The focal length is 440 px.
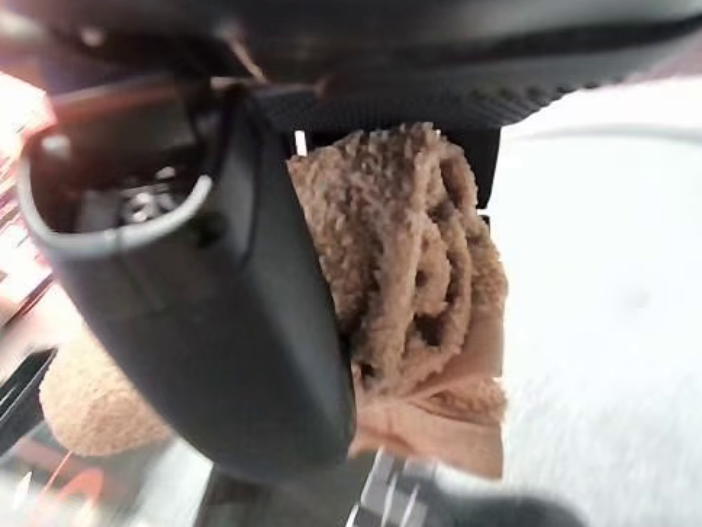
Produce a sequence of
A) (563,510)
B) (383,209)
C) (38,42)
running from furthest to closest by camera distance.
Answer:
(563,510)
(383,209)
(38,42)

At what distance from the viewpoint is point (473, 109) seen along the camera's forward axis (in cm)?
7.2

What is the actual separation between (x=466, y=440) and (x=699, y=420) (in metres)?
0.153

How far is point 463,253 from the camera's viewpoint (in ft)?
0.317

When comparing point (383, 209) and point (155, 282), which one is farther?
point (383, 209)

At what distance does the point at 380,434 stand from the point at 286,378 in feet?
0.145

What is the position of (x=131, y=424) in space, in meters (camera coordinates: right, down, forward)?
(-0.053, 0.039, 0.109)

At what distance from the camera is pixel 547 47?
52 millimetres

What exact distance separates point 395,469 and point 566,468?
0.080 metres

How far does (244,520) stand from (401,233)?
169mm

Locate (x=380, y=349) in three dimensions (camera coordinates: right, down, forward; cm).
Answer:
(0.6, 1.7, 9.0)

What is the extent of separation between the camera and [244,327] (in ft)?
0.216

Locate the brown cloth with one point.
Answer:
(411, 282)

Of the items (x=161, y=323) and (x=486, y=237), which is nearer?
(x=161, y=323)

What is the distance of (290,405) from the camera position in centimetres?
8.2

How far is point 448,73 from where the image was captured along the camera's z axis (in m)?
0.056

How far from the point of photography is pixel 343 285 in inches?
3.47

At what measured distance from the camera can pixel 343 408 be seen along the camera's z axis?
9.2cm
